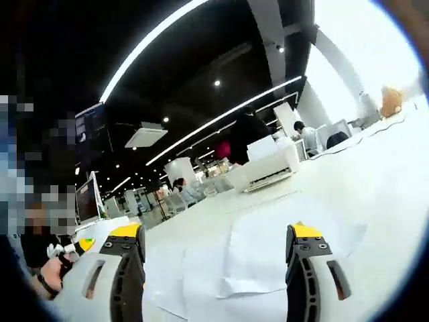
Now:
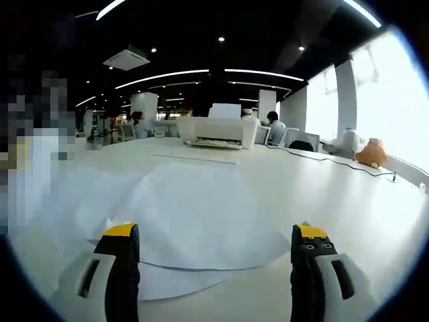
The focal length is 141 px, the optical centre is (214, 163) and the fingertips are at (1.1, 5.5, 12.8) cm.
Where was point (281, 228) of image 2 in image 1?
[359, 220]
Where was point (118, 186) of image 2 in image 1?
[212, 250]
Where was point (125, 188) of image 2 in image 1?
[222, 250]
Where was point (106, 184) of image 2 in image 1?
[200, 252]
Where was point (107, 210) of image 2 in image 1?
[218, 272]
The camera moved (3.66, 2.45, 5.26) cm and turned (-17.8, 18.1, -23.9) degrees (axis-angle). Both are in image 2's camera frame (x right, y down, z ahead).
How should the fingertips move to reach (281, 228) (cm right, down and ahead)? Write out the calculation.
Match in image 1: (359, 220)
Lens distortion: too large to triangulate
Estimated depth ~ 14.1 cm
Right of the camera ~ 7.8 cm
Down from the camera ~ 7.8 cm
From the fingertips = (right, down, depth) - fingertips = (7.8, 7.8, 14.1) - (1.1, 5.5, 12.8) = (6.7, 2.3, 1.3) cm
Between the fingers? no
